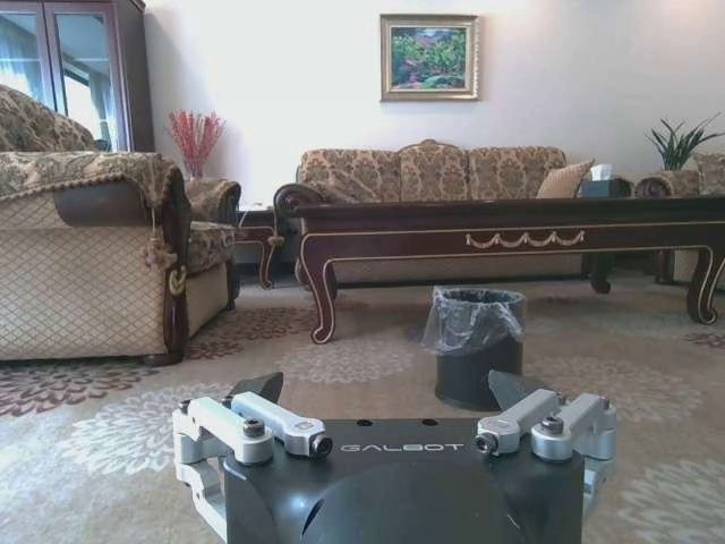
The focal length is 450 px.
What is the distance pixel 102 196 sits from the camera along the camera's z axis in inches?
47.25

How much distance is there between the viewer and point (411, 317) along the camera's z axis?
2000 millimetres

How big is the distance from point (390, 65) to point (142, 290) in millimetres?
2853

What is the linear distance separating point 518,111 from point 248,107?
7.045 feet

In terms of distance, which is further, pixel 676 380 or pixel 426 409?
pixel 676 380

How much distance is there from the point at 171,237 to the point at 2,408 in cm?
62.1

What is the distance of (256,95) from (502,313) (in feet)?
10.036

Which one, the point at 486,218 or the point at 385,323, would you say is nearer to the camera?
the point at 486,218

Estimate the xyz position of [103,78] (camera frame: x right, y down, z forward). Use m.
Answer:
(-1.781, -1.364, 3.023)

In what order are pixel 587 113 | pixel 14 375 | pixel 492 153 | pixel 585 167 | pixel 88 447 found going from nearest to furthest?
pixel 88 447
pixel 14 375
pixel 585 167
pixel 492 153
pixel 587 113

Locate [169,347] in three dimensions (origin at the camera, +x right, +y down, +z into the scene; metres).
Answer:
(-0.616, 0.220, 1.406)

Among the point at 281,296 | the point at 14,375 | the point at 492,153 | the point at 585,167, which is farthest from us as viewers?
the point at 492,153

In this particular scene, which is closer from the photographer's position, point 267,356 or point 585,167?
point 267,356

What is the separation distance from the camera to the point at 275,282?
3097mm

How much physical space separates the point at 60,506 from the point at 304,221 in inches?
39.57

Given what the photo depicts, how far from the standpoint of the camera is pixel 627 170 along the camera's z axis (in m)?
3.633

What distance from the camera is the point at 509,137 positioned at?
142.14 inches

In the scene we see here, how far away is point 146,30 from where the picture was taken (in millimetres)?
3322

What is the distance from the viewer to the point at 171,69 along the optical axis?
3.371m

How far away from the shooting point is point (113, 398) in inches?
46.49

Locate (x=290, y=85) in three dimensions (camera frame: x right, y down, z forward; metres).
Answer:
(-0.570, -1.495, 3.450)

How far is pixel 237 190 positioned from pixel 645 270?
2799 mm

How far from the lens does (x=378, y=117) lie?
3.533 meters
